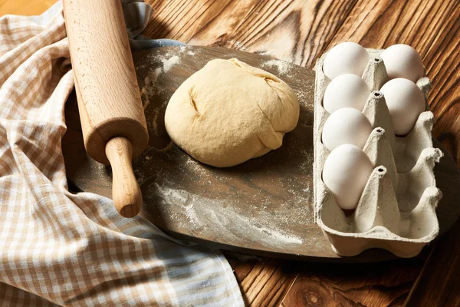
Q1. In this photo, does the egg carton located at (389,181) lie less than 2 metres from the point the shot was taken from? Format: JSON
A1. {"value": true}

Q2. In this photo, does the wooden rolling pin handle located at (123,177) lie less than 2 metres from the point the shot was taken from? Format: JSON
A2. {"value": true}

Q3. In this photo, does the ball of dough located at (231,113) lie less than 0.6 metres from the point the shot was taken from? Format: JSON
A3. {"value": false}

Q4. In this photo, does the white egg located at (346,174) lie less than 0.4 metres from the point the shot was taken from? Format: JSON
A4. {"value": false}

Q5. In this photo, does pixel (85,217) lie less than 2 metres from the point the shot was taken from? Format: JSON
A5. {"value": true}

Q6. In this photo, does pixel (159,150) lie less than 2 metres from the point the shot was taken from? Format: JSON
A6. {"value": true}

